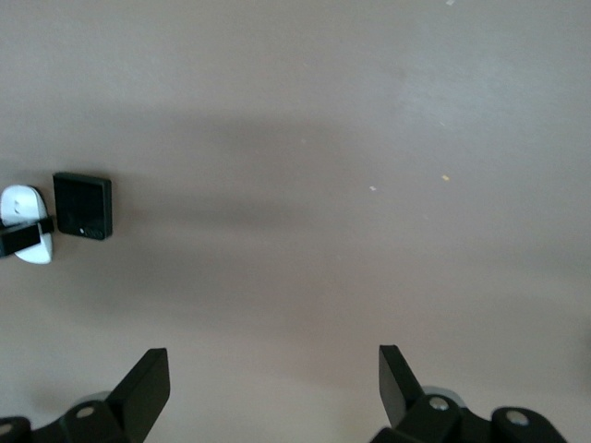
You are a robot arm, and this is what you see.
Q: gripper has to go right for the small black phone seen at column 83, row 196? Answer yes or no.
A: No
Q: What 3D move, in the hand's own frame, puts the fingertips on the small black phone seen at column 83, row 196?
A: Left 26.5 centimeters / up 6.0 centimeters / forward 30.9 centimeters
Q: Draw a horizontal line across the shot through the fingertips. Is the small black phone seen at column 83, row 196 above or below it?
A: Above
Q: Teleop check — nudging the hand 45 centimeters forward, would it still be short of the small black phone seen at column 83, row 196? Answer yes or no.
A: No
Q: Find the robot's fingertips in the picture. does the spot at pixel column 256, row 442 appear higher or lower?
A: Lower
